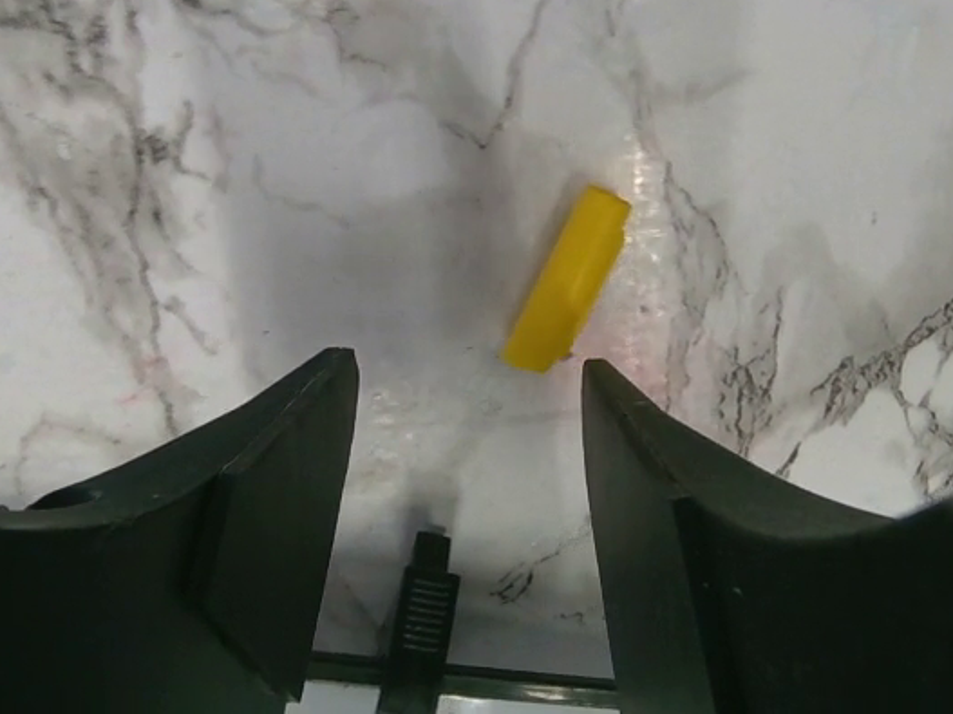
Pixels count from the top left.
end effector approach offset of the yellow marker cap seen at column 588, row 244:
0.021 m.
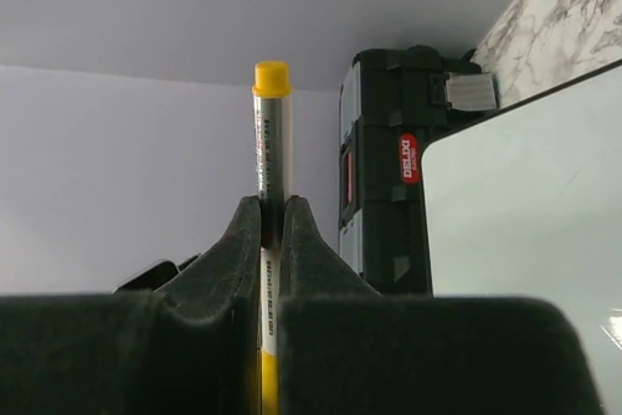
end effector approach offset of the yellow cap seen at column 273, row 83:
0.014 m.
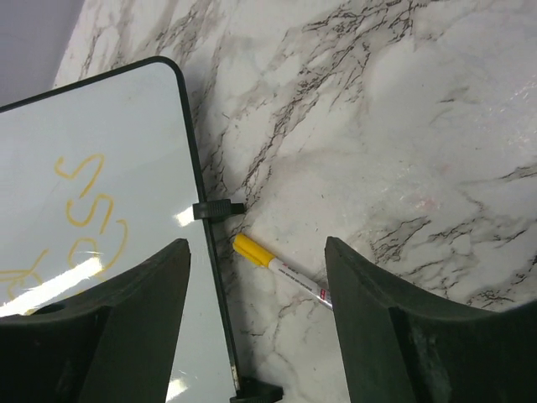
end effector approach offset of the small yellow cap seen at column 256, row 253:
0.058 m.
